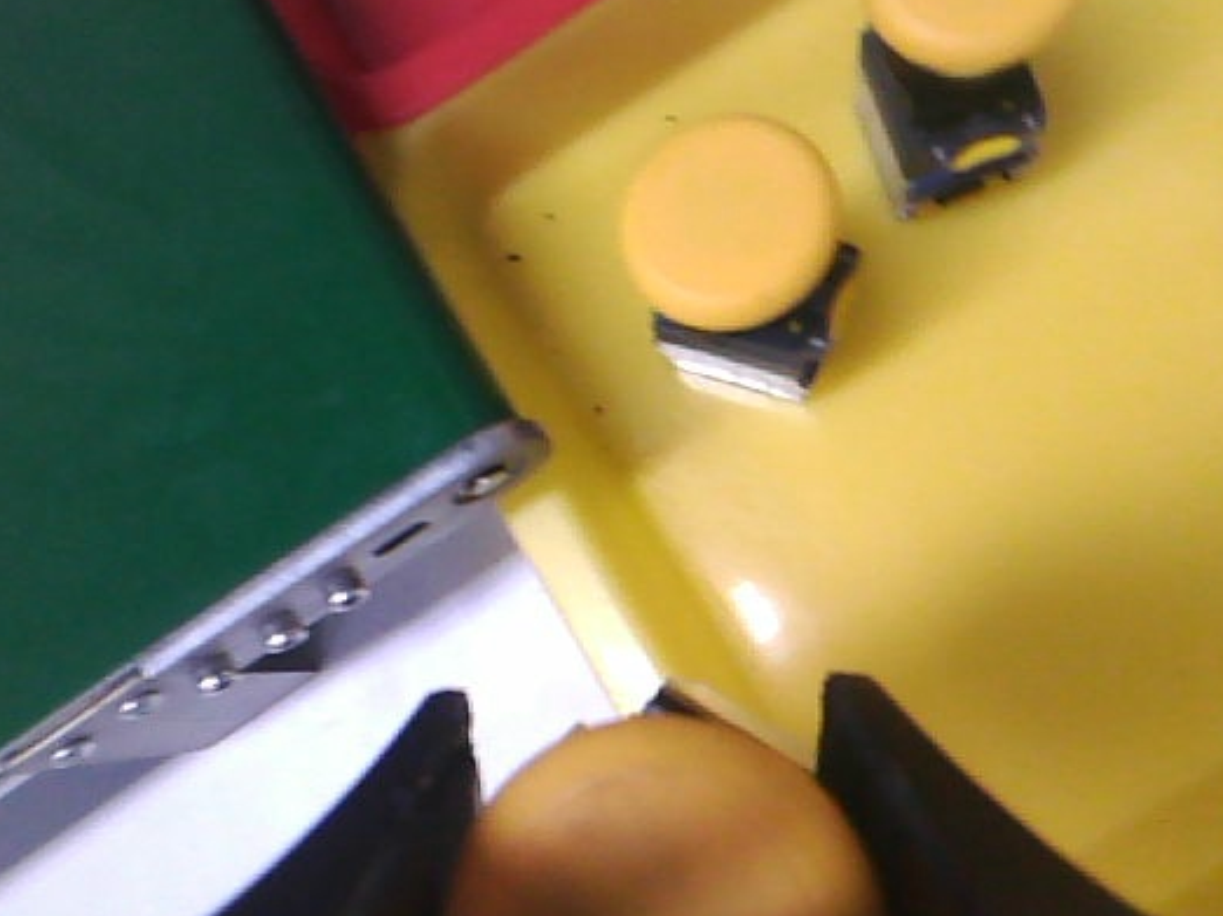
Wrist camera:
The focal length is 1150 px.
To grasp the yellow button at 732,207, the gripper must open about 36 mm.
From where the picture was taken, the yellow tray is about 251 mm away.
The vector from the yellow button at 732,207 to the yellow tray at 1076,497 has a length of 110 mm.
